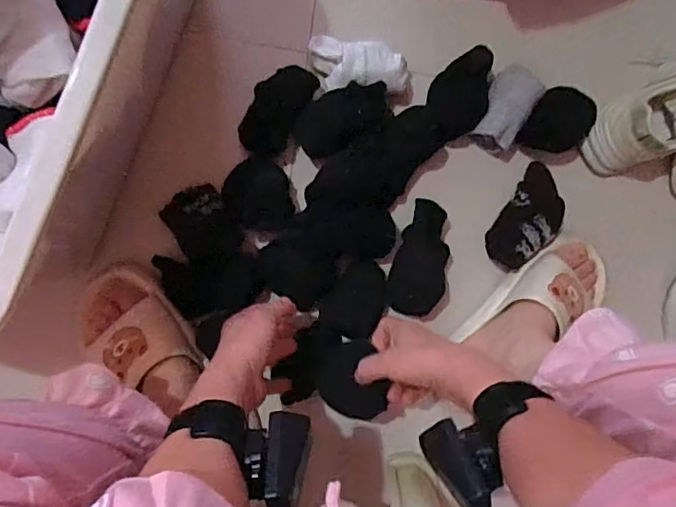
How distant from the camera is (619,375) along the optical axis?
43.9cm

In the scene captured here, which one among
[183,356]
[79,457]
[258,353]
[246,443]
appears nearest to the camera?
[79,457]

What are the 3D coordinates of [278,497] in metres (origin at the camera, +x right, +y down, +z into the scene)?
(-0.039, 0.161, 0.359)

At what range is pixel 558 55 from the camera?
756 millimetres

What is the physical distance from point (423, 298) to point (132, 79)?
0.382 metres

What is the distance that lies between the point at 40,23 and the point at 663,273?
734mm

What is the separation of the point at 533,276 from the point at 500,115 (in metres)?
0.190

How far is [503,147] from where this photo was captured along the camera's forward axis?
0.625 metres

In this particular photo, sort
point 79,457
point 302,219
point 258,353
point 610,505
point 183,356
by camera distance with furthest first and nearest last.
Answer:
point 302,219
point 183,356
point 258,353
point 79,457
point 610,505

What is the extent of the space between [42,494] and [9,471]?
0.021m

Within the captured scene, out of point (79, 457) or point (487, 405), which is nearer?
point (79, 457)

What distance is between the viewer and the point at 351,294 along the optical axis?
638 mm

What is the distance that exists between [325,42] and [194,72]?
0.153 m

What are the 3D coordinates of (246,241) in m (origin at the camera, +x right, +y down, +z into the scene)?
(-0.105, -0.014, 0.628)

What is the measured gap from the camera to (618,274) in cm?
70.8

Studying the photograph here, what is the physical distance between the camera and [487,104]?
0.639 metres

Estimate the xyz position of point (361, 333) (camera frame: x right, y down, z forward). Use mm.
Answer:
(27, 93, 635)

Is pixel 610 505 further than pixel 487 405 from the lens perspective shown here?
No

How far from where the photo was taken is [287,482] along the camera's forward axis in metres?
0.371

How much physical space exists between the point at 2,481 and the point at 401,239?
46.3cm

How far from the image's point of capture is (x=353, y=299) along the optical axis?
638 millimetres

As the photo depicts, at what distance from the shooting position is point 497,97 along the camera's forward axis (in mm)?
637

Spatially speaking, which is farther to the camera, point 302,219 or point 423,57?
point 423,57
